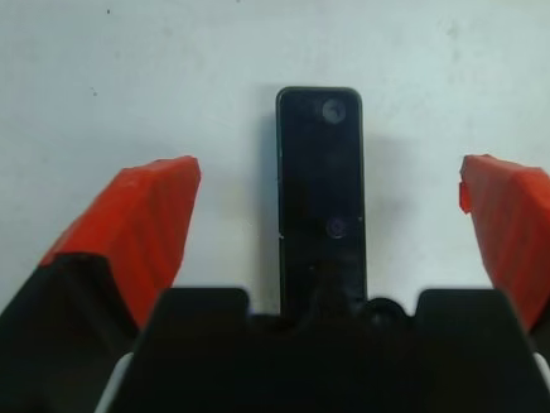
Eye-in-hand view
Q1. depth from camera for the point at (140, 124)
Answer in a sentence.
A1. I'd say 13.5cm.

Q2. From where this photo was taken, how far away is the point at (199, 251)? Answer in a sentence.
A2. I'd estimate 13.6cm.

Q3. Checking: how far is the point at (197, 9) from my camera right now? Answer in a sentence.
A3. It's about 13.5cm away.

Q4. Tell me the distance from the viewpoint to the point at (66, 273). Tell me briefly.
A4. 7.3cm from the camera.

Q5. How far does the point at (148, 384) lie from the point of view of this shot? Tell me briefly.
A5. Approximately 5.1cm.

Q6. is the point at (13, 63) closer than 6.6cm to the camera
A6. No

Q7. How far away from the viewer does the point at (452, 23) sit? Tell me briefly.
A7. Approximately 13.4cm.

